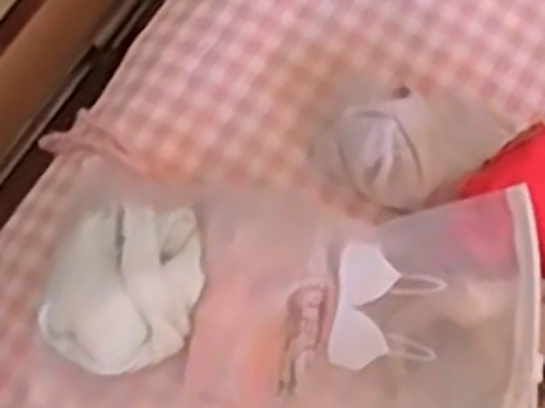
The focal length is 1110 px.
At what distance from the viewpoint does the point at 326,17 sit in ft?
1.92

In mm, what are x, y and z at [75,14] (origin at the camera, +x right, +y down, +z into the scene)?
(-130, -125, 741)

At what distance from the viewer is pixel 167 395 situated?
0.53m

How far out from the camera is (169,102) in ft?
1.87

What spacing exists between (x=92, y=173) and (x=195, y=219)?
0.230 ft

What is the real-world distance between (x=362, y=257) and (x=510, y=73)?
0.547 feet

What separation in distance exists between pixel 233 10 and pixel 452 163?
14.9 centimetres

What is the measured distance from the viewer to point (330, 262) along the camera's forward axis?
1.554 ft

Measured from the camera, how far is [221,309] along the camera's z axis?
19.55 inches

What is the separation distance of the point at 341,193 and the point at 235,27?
107 mm

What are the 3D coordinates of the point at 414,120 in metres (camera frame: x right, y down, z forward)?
(0.068, -0.040, 0.527)

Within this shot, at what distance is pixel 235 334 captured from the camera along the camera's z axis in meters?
0.50

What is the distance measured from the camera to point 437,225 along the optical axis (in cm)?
48.3

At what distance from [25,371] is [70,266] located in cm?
5.6

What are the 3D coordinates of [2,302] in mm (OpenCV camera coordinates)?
(-130, 48, 542)

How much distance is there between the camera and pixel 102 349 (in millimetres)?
492

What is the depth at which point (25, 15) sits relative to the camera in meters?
0.69

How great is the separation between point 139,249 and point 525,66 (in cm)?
22.6
